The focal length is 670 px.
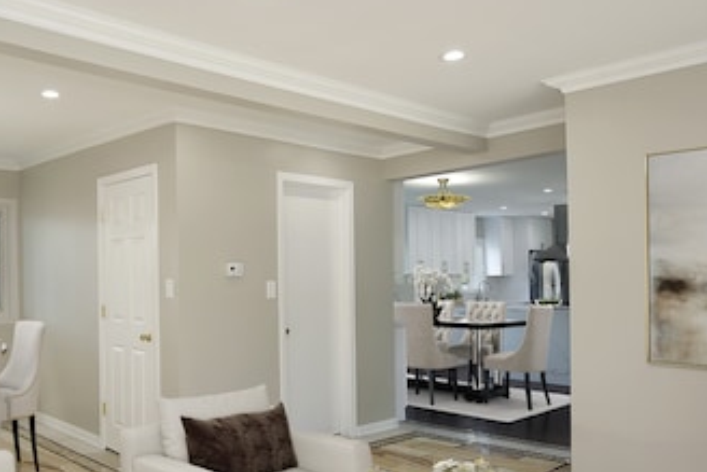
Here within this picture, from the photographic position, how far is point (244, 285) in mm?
4817

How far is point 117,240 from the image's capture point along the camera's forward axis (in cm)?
499

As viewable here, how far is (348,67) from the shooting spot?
3.95 m

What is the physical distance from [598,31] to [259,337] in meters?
2.88

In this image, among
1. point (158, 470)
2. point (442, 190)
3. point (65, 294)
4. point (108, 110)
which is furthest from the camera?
point (442, 190)

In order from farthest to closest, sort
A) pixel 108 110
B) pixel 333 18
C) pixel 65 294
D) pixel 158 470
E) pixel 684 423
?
pixel 65 294, pixel 108 110, pixel 684 423, pixel 333 18, pixel 158 470

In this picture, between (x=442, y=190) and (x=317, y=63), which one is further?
(x=442, y=190)

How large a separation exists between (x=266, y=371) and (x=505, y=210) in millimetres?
8441

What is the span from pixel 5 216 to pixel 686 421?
583 cm

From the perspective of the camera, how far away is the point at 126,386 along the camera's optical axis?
15.7ft

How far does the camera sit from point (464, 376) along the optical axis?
8399 mm

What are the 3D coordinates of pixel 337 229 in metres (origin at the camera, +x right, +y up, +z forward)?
(-0.16, 0.04, 5.73)

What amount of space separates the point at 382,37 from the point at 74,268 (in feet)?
11.2

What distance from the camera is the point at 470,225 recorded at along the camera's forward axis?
1256 centimetres

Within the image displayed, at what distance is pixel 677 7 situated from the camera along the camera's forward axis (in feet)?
11.0

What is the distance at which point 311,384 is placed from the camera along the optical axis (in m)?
5.40

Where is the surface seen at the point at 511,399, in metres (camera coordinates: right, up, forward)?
(1.68, -1.79, 7.44)

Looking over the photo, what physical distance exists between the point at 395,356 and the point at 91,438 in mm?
2756

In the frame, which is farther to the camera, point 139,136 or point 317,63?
point 139,136

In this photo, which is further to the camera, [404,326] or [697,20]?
[404,326]

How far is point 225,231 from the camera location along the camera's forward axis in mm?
4713

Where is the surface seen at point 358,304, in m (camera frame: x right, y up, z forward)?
(0.02, -0.60, 5.76)

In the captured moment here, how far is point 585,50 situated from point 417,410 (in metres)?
4.09
